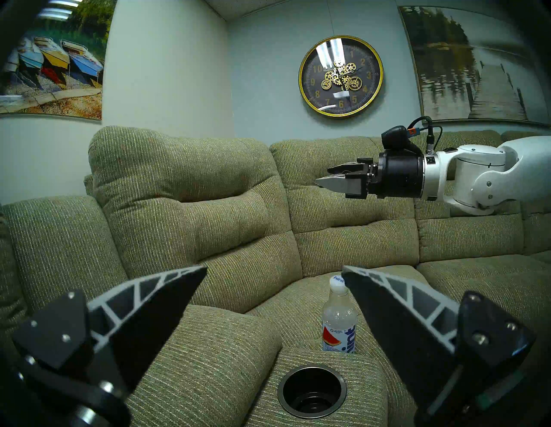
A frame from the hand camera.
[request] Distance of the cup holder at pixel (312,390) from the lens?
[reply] 12.9 inches
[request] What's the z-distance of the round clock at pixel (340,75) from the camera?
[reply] 53.8 inches
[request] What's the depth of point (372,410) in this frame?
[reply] 9.5 inches
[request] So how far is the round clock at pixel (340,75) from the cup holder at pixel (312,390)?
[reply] 66.5 inches
